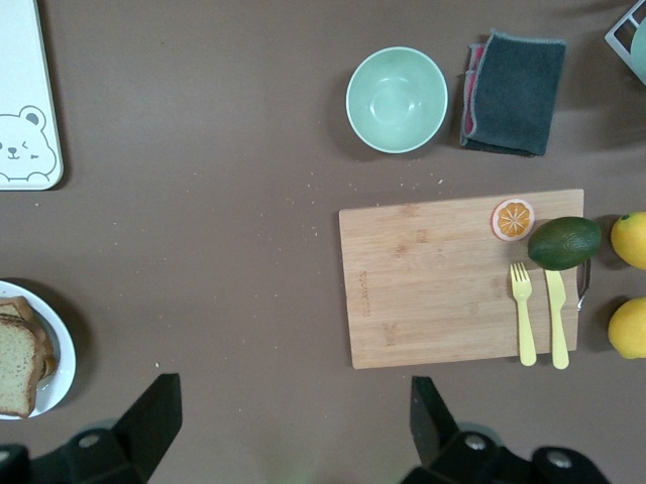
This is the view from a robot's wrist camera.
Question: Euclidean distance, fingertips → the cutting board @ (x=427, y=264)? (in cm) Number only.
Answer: 40.7

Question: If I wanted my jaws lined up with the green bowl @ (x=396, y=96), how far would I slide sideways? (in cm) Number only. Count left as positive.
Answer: -10.4

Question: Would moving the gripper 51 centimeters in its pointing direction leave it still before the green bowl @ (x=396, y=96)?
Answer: no

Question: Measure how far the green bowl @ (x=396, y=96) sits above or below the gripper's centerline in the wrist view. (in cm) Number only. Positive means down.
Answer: -20.7

